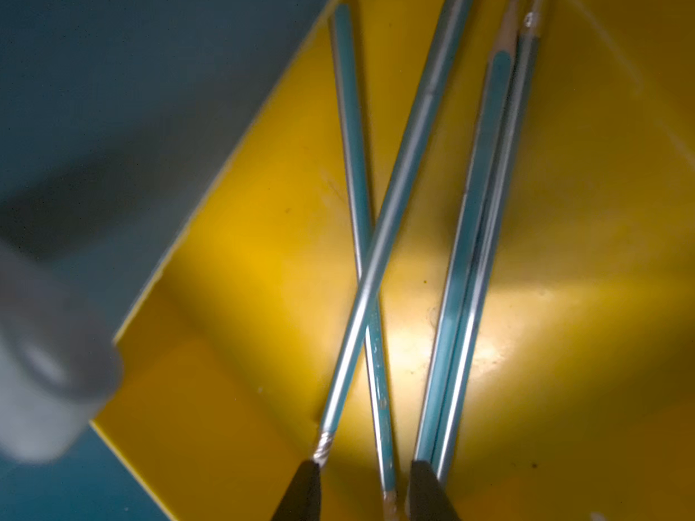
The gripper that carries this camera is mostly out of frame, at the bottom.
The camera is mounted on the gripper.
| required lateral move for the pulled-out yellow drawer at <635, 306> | right |
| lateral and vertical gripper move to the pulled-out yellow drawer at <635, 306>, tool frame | right by 8.1 cm and up by 3.0 cm |
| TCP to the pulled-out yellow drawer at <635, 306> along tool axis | 4.0 cm |
